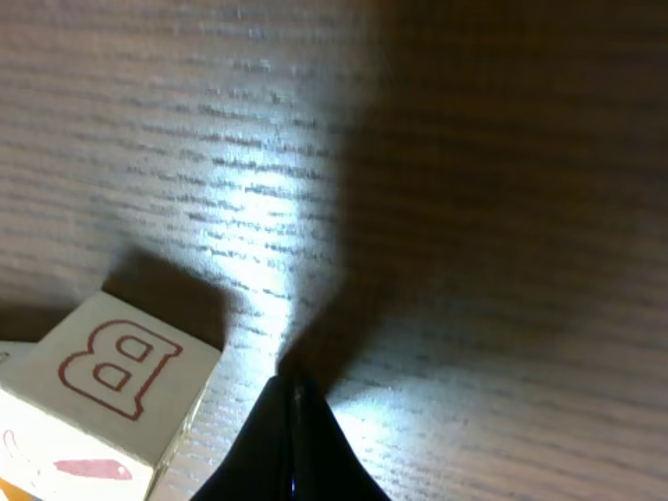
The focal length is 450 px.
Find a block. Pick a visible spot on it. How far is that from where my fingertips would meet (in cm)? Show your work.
Where the fingertips would meet: at (287, 414), depth ≈ 9.5 cm
Block: at (95, 401), depth ≈ 7.8 cm
Ahead = object depth - fingertip depth = 7.8 - 9.5 = -1.7 cm
Right of the fingertips ≈ -3.3 cm
Down from the fingertips ≈ -0.8 cm
Total distance = √(ahead² + right² + down²) = √((-1.7)² + (-3.3)² + (-0.8)²) = 3.8 cm
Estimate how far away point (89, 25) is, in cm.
7.0
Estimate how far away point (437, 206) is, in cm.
6.9
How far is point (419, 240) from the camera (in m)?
0.072
